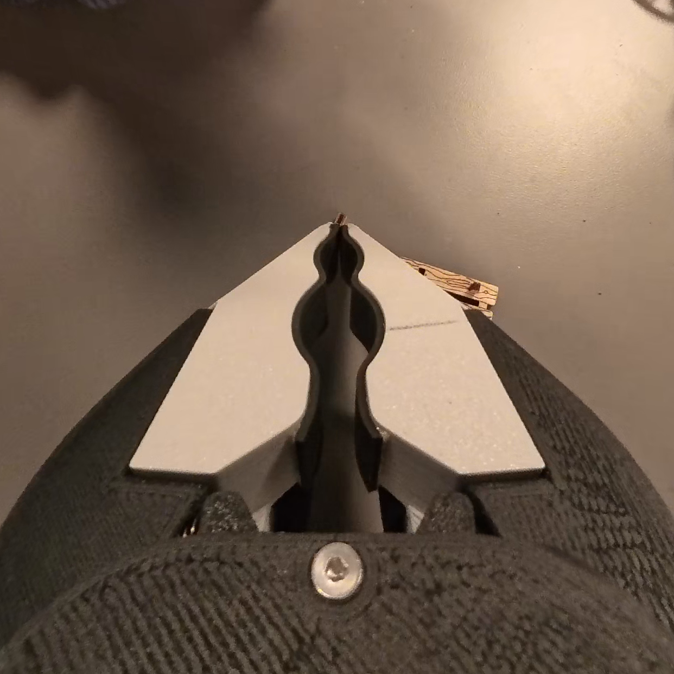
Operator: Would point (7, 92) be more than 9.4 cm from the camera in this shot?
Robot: yes
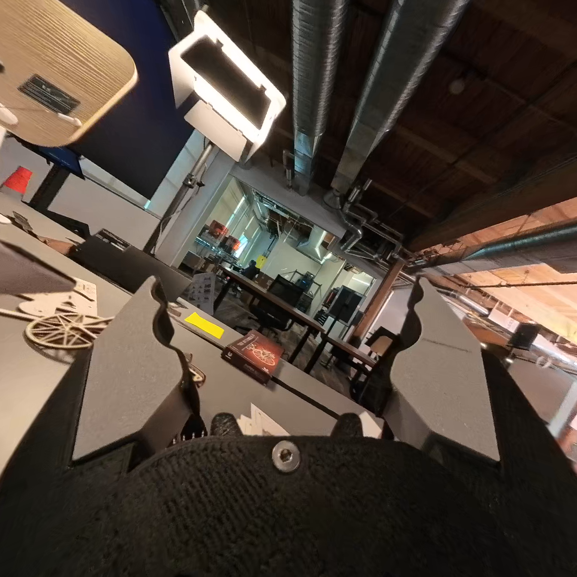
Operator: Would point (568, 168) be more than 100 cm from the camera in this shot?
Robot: yes
